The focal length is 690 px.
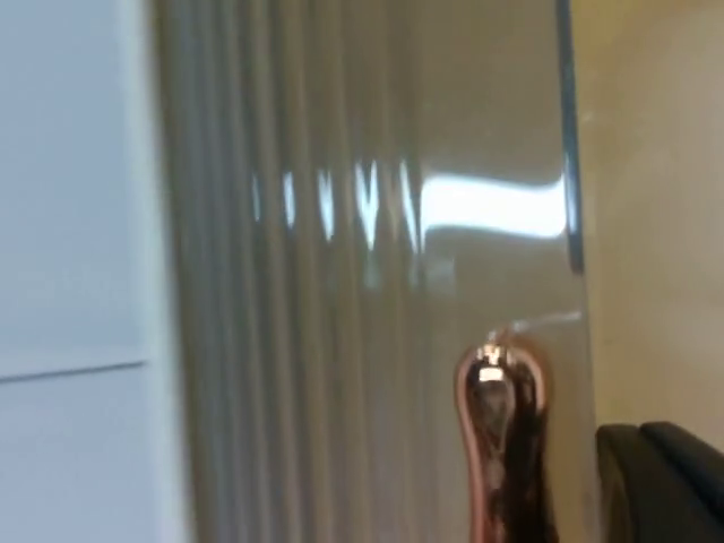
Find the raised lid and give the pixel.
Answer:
(373, 226)

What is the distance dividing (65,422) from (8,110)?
18.5cm

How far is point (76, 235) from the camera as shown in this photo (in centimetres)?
41.5

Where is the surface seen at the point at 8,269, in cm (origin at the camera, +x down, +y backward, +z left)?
(-0.8, -39.9, 20.4)

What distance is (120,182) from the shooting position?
1.394 feet

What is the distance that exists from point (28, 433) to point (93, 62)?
0.222m

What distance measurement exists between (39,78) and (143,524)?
280 mm

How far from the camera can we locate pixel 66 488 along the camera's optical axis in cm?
42.7

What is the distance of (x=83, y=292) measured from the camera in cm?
42.1

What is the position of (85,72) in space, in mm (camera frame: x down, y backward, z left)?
(-124, -410, 164)

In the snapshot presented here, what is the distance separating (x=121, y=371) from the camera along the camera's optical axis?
43.6cm

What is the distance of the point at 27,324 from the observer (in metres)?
0.408

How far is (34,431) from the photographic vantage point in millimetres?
415

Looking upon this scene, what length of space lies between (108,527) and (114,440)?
56mm

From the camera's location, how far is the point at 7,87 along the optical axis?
0.390m
